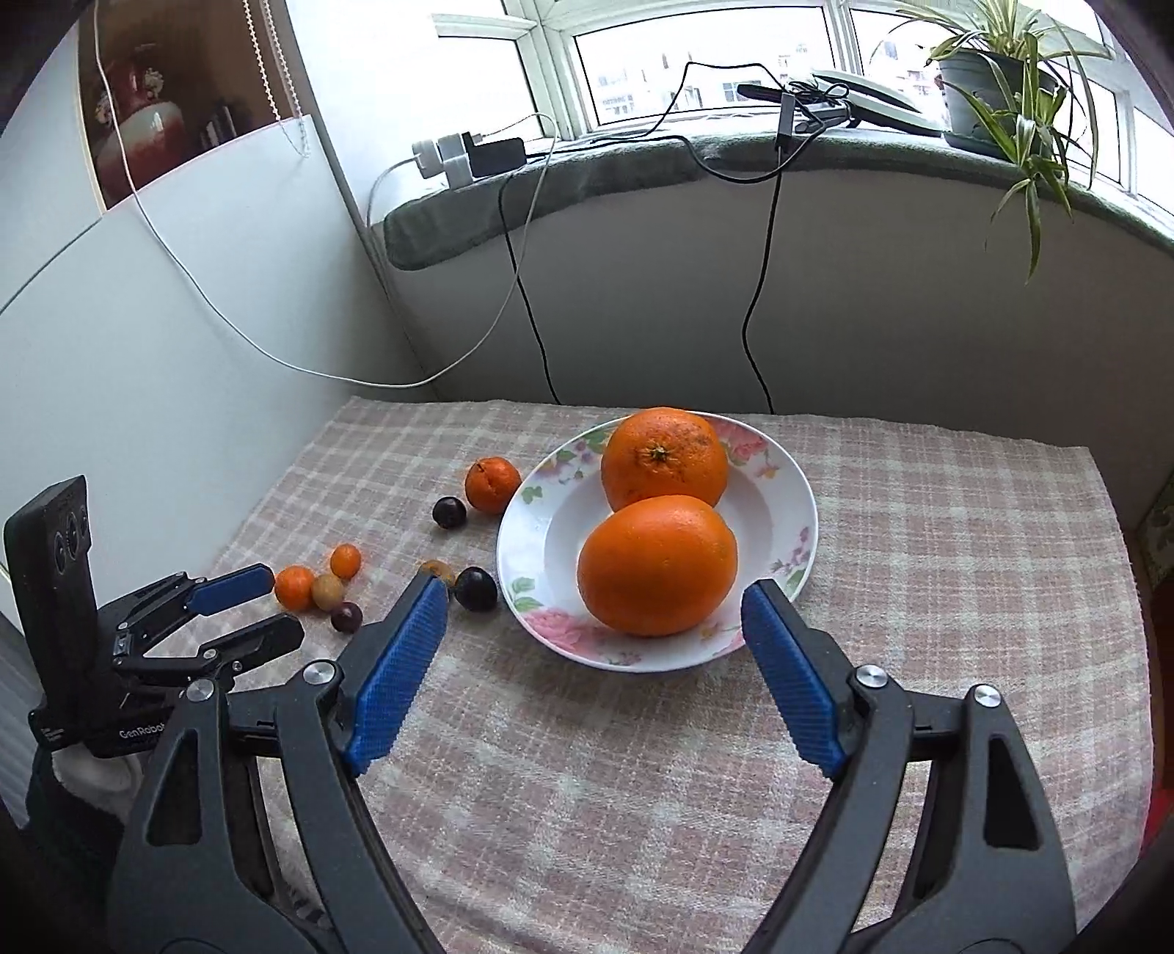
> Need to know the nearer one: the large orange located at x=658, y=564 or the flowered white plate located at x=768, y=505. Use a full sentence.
Of the large orange located at x=658, y=564 and the flowered white plate located at x=768, y=505, the one in front from the camera's view is the large orange.
